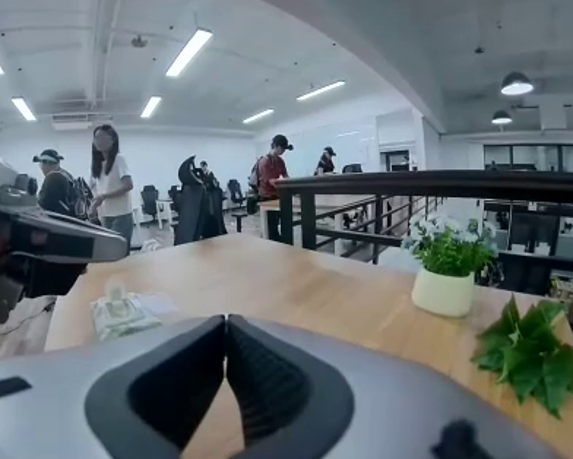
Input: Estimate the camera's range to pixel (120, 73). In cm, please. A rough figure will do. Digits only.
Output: 294
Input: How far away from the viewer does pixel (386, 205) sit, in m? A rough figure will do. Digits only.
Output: 2.61
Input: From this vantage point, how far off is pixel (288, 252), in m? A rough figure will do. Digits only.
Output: 0.81
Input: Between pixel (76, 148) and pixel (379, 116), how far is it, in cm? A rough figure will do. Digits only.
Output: 716
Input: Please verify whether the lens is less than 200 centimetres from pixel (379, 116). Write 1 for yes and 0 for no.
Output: 0
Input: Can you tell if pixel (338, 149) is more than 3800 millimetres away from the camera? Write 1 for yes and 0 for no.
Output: 1
